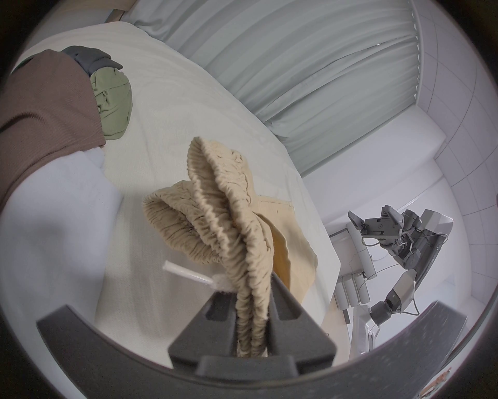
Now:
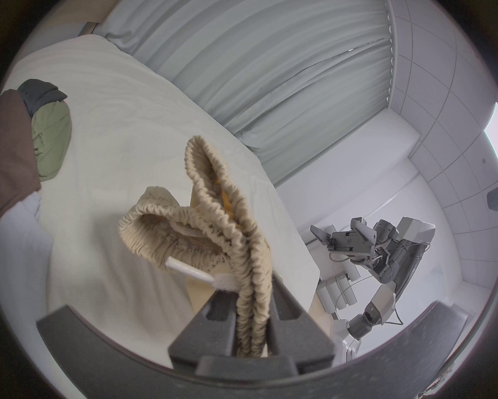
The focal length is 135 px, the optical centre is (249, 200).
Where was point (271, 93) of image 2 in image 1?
[302, 83]
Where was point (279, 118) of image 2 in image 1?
[308, 108]
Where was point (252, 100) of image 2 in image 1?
[283, 89]
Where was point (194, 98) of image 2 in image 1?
[227, 86]
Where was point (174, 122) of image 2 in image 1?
[218, 106]
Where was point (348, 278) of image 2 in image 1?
[364, 276]
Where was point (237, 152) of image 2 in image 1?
[269, 140]
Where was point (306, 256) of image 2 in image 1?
[330, 246]
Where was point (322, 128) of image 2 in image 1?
[350, 120]
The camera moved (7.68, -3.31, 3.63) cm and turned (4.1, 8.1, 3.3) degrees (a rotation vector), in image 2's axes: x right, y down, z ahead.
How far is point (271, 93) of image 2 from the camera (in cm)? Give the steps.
In image 1: (302, 83)
Lens distortion: too large to triangulate
Depth ≈ 99.5 cm
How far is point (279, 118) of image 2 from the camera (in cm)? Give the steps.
In image 1: (308, 108)
Lens distortion: too large to triangulate
Depth ≈ 124.2 cm
